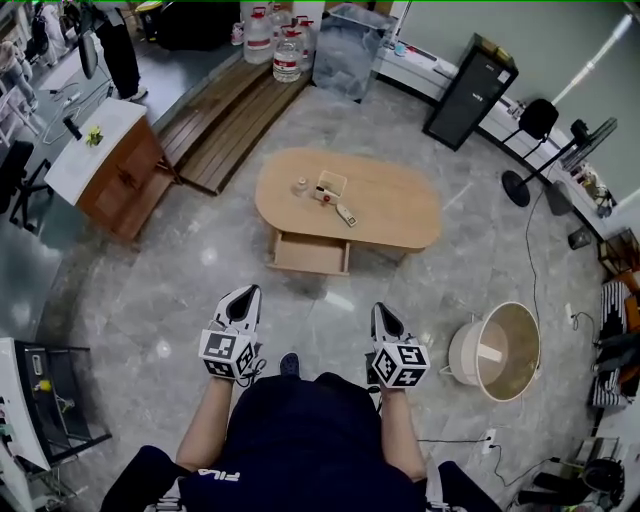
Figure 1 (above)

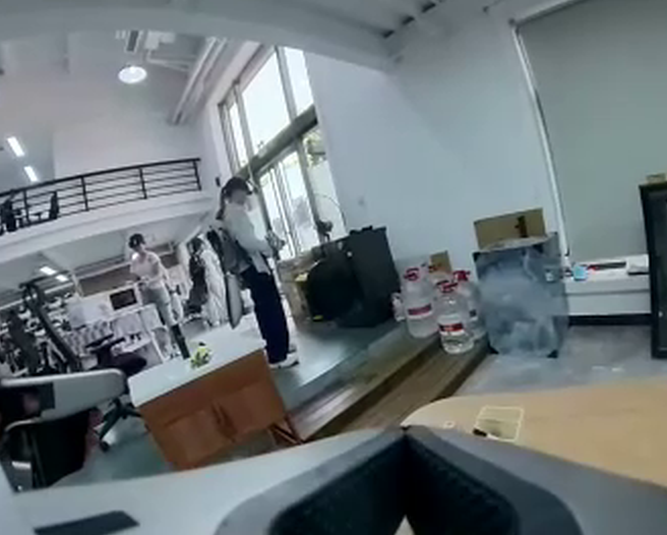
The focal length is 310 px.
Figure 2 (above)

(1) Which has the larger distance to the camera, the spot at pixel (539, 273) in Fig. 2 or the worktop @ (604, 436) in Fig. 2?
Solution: spot at pixel (539, 273) in Fig. 2
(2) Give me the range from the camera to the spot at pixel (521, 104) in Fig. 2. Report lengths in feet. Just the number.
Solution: 6
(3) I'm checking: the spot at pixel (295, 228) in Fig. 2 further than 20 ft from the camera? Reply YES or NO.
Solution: NO
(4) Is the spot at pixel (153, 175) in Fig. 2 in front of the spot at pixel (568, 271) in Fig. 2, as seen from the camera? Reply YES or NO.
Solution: NO
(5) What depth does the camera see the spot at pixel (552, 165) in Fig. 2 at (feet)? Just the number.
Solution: 6
